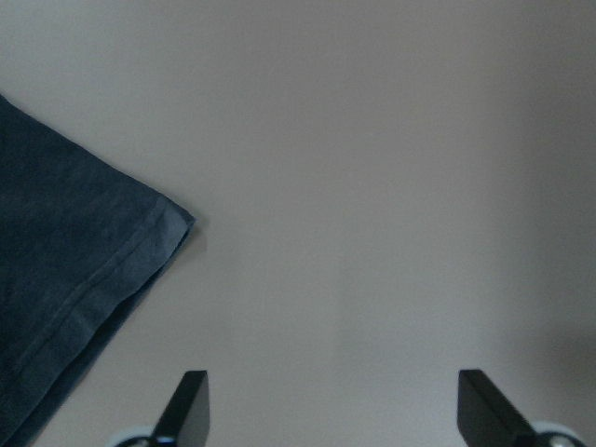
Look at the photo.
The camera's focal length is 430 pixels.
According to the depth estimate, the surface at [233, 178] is 10.7 inches from the camera.
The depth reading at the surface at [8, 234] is 9.4 inches.
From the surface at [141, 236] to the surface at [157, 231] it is 0.4 inches.
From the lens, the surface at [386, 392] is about 9.4 inches away.
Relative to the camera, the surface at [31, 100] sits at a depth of 10.9 inches.
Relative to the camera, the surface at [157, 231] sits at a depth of 9.6 inches.
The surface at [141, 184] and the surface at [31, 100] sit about 4.0 inches from each other.
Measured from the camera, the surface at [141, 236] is 9.6 inches away.
